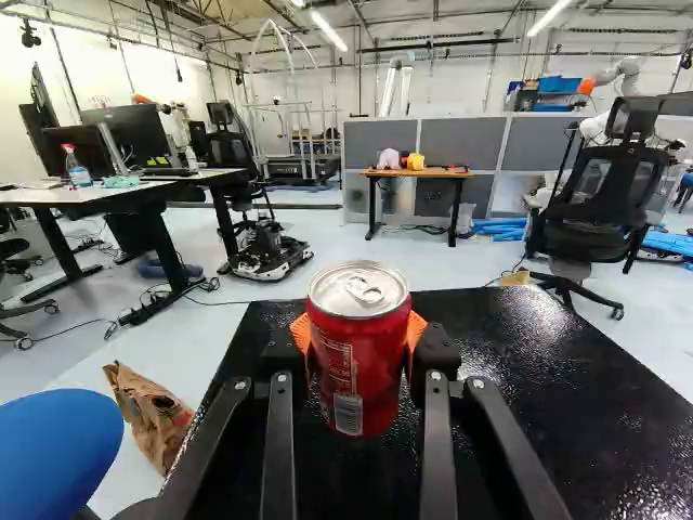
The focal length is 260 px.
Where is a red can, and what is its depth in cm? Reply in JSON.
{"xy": [360, 300], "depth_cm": 13.3}
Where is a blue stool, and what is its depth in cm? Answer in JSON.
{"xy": [73, 421], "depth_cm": 42.8}
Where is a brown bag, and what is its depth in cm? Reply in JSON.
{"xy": [159, 417], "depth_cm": 76.9}
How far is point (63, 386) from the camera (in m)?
1.221
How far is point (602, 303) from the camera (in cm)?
161.1
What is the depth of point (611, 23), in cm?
516.7
